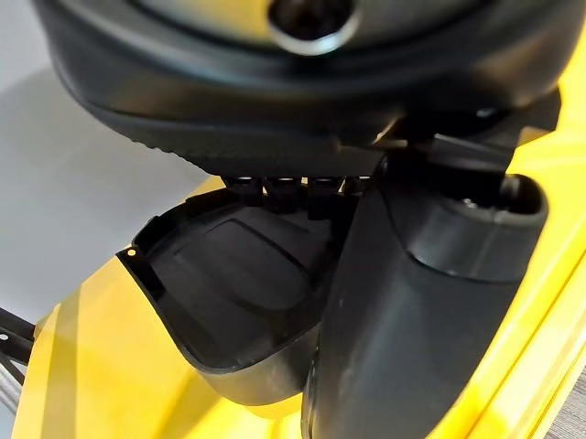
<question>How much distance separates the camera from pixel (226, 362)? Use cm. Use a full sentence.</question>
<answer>The depth of pixel (226, 362) is 11.6 cm.</answer>
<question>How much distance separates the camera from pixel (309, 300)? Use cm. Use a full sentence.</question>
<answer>The depth of pixel (309, 300) is 13.2 cm.</answer>
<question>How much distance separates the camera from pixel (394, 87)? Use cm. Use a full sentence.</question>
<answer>The depth of pixel (394, 87) is 4.7 cm.</answer>
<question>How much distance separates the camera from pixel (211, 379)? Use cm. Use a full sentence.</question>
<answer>The depth of pixel (211, 379) is 11.7 cm.</answer>
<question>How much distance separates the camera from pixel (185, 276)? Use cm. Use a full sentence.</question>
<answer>The depth of pixel (185, 276) is 16.9 cm.</answer>
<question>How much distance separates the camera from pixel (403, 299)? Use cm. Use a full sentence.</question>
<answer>The depth of pixel (403, 299) is 6.1 cm.</answer>
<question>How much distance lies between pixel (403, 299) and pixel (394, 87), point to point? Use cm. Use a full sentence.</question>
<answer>The actual distance between pixel (403, 299) and pixel (394, 87) is close to 4.2 cm.</answer>
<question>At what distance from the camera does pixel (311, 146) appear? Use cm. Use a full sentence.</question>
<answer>The range from the camera to pixel (311, 146) is 6.1 cm.</answer>
